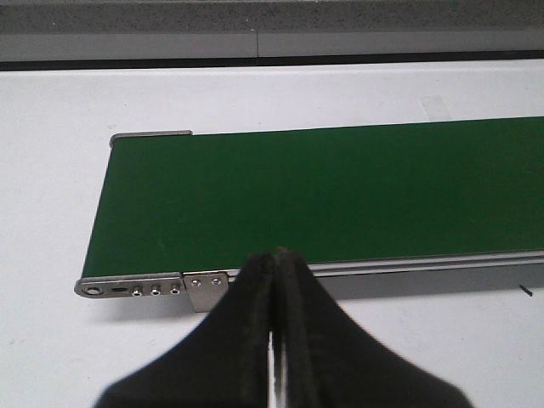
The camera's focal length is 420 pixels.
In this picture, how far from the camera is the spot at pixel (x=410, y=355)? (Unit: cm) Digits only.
34.7
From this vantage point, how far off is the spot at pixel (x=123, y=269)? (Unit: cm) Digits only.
31.9
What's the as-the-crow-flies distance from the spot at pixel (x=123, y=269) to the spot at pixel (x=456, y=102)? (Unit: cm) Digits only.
45.5
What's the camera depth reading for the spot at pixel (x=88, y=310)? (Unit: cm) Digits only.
37.0
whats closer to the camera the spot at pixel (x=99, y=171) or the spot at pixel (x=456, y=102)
spot at pixel (x=99, y=171)
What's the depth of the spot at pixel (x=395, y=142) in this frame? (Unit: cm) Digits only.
40.5
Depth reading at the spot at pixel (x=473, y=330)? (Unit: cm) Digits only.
36.0
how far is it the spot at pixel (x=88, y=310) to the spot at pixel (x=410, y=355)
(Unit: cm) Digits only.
27.8
